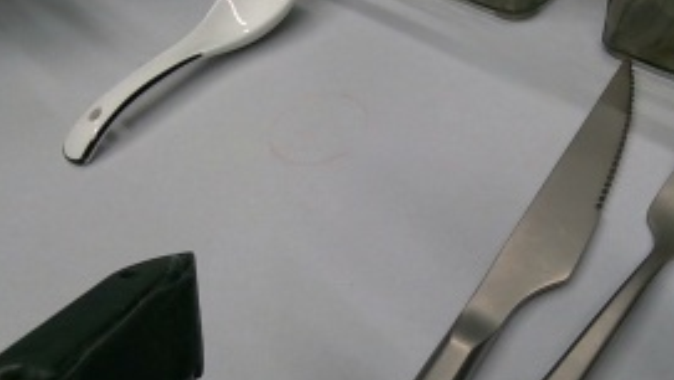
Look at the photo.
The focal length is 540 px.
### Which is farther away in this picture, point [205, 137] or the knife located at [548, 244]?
point [205, 137]

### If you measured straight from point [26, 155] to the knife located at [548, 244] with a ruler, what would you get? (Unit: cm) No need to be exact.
21 centimeters

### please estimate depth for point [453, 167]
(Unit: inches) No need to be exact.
7 inches

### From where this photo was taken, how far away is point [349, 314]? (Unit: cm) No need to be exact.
15 centimeters

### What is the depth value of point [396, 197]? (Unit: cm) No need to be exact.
18 centimeters

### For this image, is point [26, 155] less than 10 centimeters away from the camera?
no

